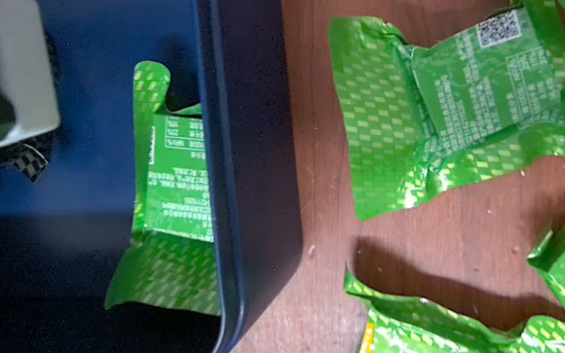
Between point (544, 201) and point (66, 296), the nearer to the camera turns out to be point (544, 201).
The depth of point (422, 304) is 17.1 cm.
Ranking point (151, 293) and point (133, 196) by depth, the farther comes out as point (133, 196).
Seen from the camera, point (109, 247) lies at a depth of 22.7 cm.
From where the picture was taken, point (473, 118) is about 14.6 cm away.
